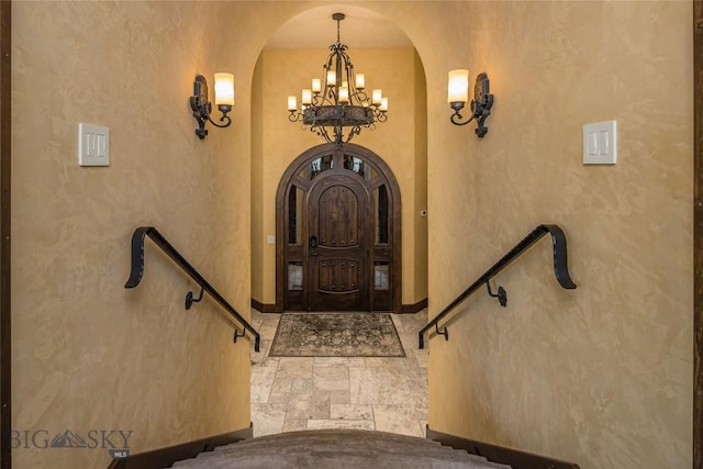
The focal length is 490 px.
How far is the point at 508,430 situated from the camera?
6.73 feet

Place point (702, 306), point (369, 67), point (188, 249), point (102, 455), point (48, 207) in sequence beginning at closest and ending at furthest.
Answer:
point (702, 306)
point (48, 207)
point (102, 455)
point (188, 249)
point (369, 67)

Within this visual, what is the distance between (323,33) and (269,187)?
2.11m

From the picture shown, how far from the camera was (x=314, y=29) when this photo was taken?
5883 mm

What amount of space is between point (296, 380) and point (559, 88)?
3524 millimetres

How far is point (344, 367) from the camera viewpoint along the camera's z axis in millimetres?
4770

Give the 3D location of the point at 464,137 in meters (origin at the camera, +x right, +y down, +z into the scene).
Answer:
(0.61, -0.52, 2.65)

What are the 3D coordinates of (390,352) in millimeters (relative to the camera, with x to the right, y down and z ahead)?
(417, 1257, 5250)

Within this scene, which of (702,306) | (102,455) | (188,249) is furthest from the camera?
(188,249)

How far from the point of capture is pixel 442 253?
3162 mm

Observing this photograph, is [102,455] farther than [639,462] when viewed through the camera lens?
Yes

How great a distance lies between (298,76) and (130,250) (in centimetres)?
545

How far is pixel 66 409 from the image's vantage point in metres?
1.38

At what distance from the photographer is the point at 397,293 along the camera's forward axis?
6816mm

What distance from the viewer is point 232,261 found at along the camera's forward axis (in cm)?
301

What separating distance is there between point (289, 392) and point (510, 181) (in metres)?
2.90

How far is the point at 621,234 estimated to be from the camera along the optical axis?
1.36m

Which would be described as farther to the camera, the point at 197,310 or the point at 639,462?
the point at 197,310

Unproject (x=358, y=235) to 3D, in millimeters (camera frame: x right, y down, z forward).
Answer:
(100, 15, 6883)

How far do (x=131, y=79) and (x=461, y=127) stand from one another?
66.5 inches

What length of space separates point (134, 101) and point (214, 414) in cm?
169

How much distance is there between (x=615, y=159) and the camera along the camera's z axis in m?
1.38
